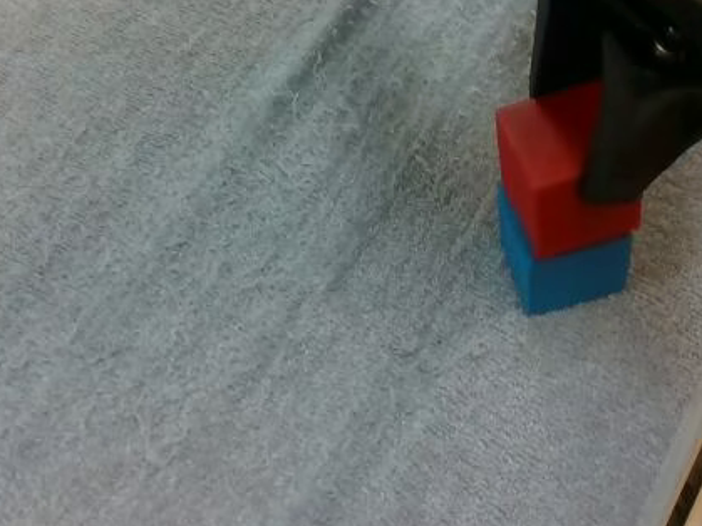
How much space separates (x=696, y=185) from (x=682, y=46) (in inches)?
6.37

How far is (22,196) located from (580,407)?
0.834 feet

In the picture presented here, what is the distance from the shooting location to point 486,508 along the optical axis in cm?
36.1

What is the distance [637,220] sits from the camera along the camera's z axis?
1.143 feet

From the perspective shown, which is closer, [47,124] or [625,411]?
[625,411]

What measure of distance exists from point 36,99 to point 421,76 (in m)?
0.178

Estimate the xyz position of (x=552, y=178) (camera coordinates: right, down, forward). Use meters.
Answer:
(0.065, -0.028, 0.327)

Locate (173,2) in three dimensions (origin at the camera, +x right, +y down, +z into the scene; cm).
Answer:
(-8.5, -12.6, 50.0)

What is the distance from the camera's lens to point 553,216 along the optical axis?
1.117 feet

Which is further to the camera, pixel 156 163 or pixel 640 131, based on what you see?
pixel 156 163

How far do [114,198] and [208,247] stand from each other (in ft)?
0.167

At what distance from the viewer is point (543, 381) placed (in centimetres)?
38.1

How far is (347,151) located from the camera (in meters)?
0.444

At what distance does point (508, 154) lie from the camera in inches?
13.70

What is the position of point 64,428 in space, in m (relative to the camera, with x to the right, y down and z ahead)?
(-0.108, 0.062, 0.399)

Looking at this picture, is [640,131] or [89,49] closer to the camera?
[640,131]

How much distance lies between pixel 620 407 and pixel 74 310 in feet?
0.720

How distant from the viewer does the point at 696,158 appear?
414 mm

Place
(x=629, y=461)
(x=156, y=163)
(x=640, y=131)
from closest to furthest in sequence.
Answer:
(x=640, y=131) < (x=629, y=461) < (x=156, y=163)

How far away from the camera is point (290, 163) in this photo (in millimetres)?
445

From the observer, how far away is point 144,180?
451 mm

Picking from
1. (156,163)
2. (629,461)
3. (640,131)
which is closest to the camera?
(640,131)
